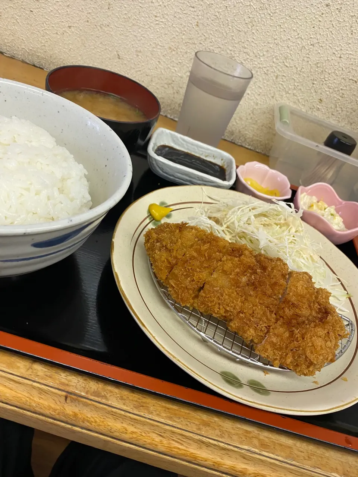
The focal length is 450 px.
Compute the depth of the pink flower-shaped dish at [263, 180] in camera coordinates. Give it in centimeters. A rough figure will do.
55
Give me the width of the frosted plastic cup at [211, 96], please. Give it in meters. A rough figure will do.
0.07
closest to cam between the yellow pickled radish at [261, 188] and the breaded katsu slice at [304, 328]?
breaded katsu slice
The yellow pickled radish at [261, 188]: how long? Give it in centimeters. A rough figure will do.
5
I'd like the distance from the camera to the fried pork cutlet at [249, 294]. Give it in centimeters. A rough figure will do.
36
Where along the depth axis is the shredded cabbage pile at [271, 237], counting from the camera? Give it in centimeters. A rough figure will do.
45
